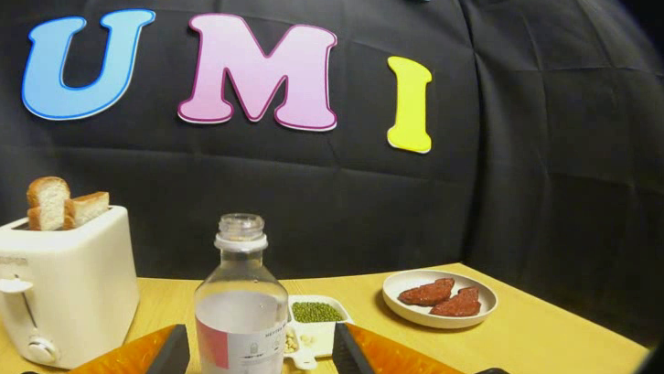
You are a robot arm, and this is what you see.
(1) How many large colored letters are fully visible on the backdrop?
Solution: There are three large colored letters fully visible on the backdrop.
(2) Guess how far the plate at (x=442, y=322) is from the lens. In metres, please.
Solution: Approx. 0.359m.
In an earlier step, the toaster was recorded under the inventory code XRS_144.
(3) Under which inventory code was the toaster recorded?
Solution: The toaster was recorded under the inventory code XRS_144.
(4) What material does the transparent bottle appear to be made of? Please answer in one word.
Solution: Plastic
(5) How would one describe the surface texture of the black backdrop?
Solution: Creased and wrinkled
